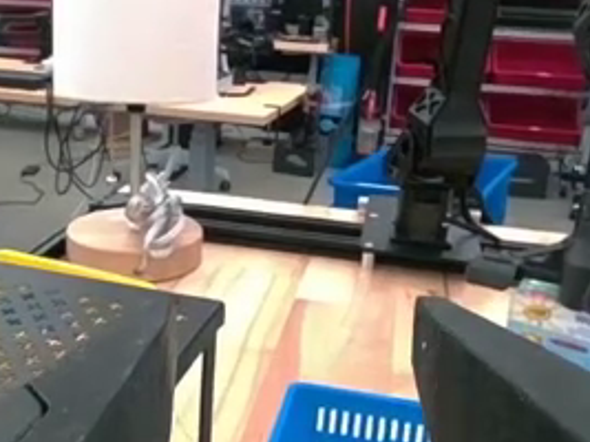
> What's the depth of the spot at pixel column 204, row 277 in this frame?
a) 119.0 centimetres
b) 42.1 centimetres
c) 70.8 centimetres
c
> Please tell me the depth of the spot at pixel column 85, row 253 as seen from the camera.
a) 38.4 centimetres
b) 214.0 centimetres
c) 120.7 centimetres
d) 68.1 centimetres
d
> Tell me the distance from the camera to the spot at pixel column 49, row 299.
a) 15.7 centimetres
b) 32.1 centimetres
b
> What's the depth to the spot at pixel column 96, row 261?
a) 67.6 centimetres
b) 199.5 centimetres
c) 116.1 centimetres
a
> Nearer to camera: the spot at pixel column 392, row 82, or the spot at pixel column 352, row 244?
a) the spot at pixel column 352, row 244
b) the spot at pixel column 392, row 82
a
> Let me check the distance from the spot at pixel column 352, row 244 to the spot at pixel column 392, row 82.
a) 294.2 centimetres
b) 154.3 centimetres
a
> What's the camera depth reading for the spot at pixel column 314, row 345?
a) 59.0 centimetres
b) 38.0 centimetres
a
